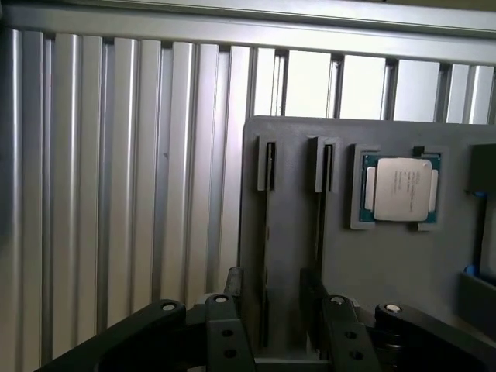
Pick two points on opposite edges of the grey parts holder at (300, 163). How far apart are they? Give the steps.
True size ≈ 17.2 cm
Edge pixels: (240, 235), (476, 244)
Size in pixels = √((476 - 240)² + (244 - 235)²) = 236 px
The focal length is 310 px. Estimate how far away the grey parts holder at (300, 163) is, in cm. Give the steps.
Depth = focal length · true size / size in pixels = 310 · 17.2 / 236 = 22.6 cm
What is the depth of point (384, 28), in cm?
21.7
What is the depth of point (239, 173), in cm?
21.8
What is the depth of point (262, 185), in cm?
19.1
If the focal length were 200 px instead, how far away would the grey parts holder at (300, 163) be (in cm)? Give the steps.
Depth = focal length · true size / size in pixels = 200 · 17.2 / 236 = 14.6 cm
